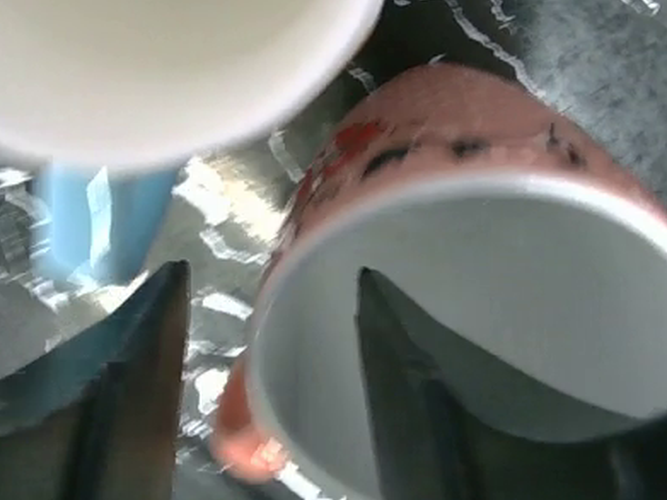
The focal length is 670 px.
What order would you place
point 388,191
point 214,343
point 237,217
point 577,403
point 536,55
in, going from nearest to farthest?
point 577,403 < point 388,191 < point 536,55 < point 237,217 < point 214,343

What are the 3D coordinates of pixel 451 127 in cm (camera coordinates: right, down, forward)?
(2.1, -2.2, 11.8)

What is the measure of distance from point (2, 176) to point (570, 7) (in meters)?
0.188

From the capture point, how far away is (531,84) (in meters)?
0.196

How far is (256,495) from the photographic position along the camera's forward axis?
295mm

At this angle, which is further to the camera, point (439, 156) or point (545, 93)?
point (545, 93)

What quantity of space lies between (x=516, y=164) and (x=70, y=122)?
0.067 metres

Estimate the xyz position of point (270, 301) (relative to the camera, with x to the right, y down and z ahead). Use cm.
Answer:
(-1.1, 0.9, 11.8)

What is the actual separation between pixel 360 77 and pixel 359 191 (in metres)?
0.096

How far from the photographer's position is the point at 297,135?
20.8 centimetres

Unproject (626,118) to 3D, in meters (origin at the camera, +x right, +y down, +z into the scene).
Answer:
(0.086, -0.039, 0.200)

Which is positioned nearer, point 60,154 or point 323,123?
point 60,154

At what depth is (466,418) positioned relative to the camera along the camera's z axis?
0.238ft

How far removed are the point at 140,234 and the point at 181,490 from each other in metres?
0.206

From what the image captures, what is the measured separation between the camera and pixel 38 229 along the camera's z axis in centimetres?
23.1

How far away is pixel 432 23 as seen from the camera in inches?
7.41

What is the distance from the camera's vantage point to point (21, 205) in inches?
8.93

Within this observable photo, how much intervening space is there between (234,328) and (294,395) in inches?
4.53

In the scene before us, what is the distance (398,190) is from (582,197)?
0.027 m

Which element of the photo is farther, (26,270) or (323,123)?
(26,270)

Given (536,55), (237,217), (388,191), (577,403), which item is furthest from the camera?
(237,217)

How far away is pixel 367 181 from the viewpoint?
0.112m

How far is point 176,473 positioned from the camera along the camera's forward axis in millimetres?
291
